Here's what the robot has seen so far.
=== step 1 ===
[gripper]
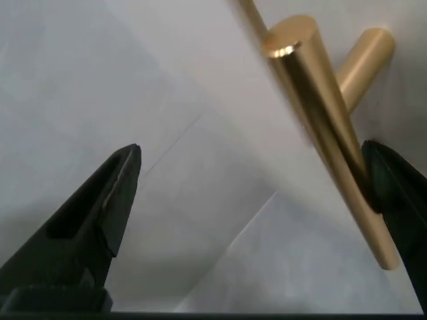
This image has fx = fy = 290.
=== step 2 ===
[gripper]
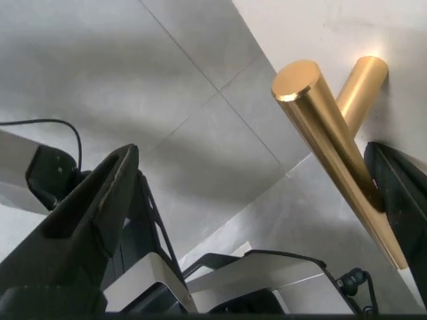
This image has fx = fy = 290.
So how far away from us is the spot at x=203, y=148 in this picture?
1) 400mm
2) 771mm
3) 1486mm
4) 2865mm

2

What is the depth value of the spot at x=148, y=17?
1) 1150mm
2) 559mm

2

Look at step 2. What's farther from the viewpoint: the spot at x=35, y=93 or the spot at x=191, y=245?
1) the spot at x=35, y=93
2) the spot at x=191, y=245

2

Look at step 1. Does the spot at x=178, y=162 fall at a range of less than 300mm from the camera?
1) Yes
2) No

2

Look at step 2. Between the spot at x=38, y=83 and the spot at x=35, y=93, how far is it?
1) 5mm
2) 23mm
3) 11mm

2

